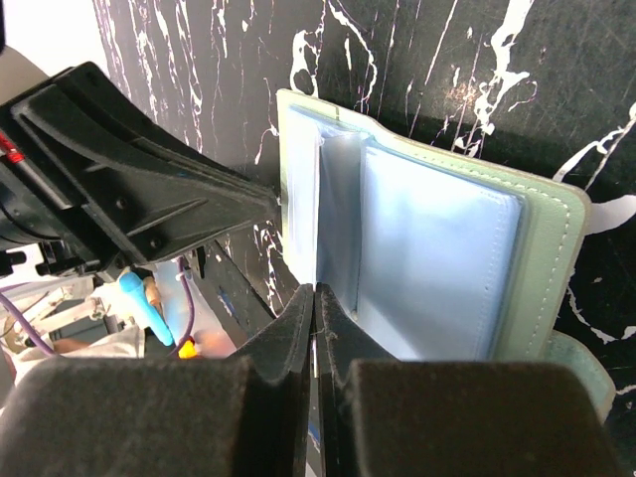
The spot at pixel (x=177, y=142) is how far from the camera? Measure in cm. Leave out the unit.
20.9
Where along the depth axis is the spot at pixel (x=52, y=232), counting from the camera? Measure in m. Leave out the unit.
0.219
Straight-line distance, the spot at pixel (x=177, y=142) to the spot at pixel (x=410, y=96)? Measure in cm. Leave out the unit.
13.2
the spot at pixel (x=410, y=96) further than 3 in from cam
Yes.
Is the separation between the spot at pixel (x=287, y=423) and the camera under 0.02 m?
No.
